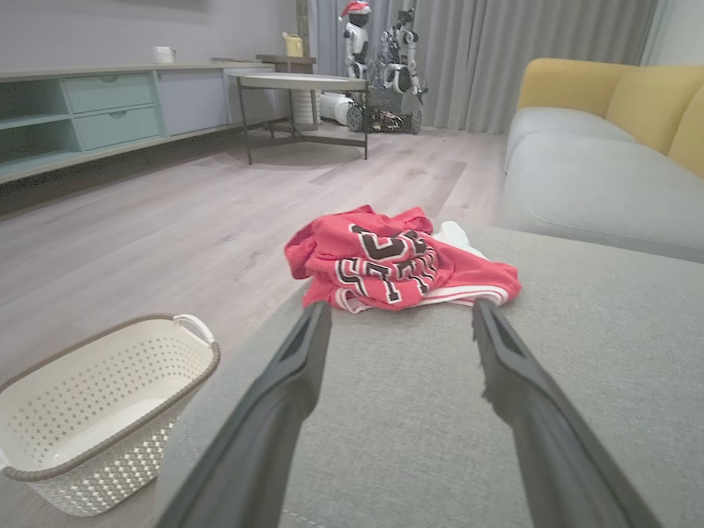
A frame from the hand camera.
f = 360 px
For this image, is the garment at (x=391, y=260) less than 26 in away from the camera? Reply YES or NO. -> YES
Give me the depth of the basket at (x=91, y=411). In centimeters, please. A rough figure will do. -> ~69 cm
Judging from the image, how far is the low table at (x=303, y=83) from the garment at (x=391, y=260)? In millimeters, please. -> ~1963 mm
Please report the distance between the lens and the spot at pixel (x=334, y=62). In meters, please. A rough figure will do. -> ~3.90 m
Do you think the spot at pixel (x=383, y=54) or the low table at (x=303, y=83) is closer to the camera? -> the low table at (x=303, y=83)
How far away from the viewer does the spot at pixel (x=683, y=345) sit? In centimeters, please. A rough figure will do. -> ~28 cm
